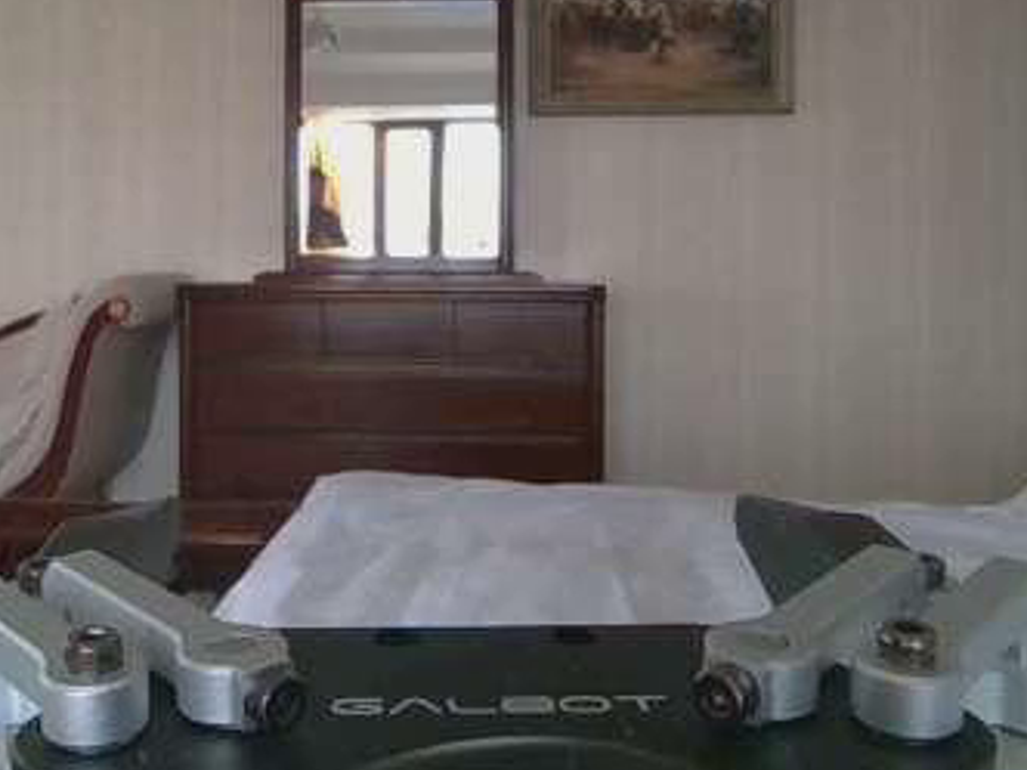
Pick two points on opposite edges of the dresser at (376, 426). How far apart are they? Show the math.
Physical span ≈ 113.4 cm
Opposite edges: (184, 426), (601, 426)
Apparent span = 601 − 184 = 417 px
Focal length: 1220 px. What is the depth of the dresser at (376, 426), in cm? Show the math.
Depth = focal length × physical span / apparent span = 1220 × 113.4 / 417 = 331.8 cm
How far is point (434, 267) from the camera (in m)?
3.74
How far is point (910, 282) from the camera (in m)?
3.67
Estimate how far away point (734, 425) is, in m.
3.70
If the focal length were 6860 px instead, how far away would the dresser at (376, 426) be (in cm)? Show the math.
Depth = focal length × physical span / apparent span = 6860 × 113.4 / 417 = 1865.5 cm
